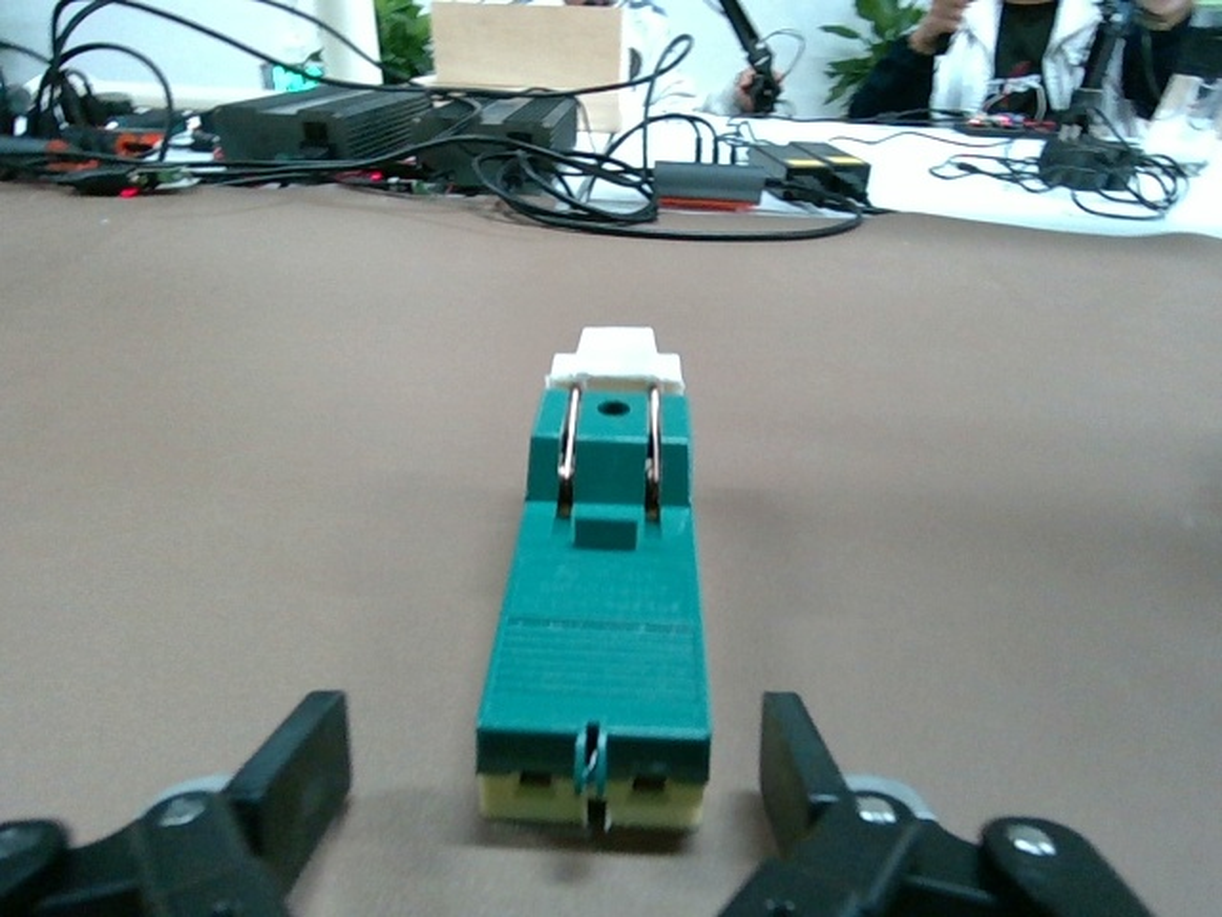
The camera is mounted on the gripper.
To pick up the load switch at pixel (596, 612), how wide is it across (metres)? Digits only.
0.043
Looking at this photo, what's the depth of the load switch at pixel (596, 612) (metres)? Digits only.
0.156
